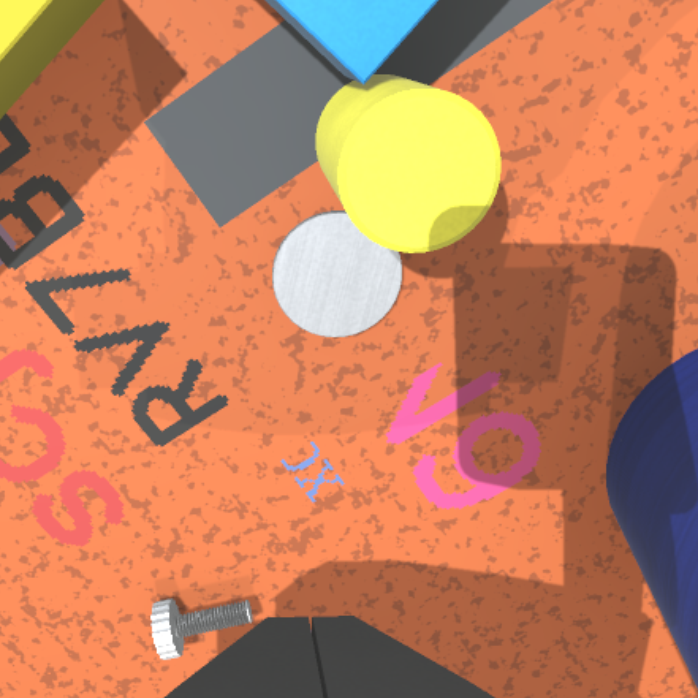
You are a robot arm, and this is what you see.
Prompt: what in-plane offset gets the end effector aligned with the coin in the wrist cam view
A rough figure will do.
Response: In the plane at right angles to the fingers, the tool must move to align with the coin by 7 millimetres right and 48 millimetres up.

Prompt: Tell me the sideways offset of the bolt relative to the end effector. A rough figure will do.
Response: The lateral move that lines the hand up with the bolt is 22 millimetres left.

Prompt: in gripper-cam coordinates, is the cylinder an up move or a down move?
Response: In my own camera frame, to point at the cylinder I have to go up.

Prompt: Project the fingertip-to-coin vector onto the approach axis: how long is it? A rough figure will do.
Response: The along-axis distance from the fingertips to the coin works out to 39 millimetres.

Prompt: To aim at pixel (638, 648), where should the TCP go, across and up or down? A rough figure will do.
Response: Lining the jaws up with pixel (638, 648) requires a translation of 80 millimetres right and 43 millimetres down.

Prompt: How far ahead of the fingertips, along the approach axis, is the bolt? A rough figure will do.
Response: Depth-wise, along the approach, the bolt lies in front of the fingers by 32 millimetres.

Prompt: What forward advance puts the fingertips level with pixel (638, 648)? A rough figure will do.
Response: The approach depth from the fingertips to pixel (638, 648) is about 40 millimetres.

